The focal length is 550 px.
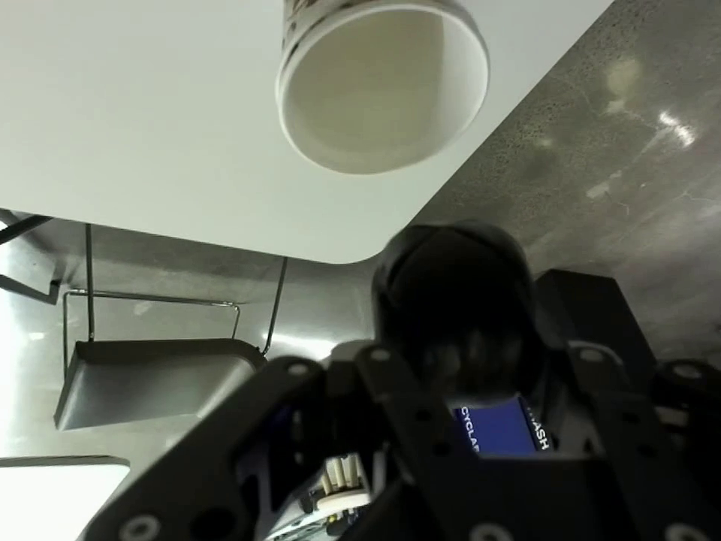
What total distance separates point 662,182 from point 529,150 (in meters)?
0.555

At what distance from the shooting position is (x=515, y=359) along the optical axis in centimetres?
14.6

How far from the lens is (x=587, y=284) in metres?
2.178

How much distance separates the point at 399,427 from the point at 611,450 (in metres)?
0.034

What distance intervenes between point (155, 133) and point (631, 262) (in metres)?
2.213

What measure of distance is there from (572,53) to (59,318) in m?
1.804

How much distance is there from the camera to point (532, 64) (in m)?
0.376

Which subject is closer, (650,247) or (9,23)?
(9,23)

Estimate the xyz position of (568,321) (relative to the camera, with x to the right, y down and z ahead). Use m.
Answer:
(0.756, 0.185, 2.025)

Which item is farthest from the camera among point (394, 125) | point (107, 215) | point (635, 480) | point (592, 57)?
point (592, 57)

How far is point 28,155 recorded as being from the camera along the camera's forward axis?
36.8 centimetres

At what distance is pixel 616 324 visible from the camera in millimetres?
2113

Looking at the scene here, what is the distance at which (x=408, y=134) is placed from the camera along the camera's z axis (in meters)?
0.253

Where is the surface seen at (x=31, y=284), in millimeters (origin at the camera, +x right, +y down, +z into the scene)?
(-1041, 44, 1727)

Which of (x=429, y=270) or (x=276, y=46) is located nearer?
(x=429, y=270)

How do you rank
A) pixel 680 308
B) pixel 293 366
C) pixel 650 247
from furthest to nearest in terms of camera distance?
pixel 680 308
pixel 650 247
pixel 293 366

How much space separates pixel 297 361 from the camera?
0.120 metres

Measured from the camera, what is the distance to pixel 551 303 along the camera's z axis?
6.863ft

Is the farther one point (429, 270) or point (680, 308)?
point (680, 308)

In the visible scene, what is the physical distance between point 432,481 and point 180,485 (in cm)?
3.9

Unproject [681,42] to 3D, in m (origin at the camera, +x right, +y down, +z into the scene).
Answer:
(0.774, -0.551, 1.348)

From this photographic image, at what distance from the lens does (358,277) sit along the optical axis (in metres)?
1.977

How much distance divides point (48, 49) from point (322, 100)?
0.186 meters
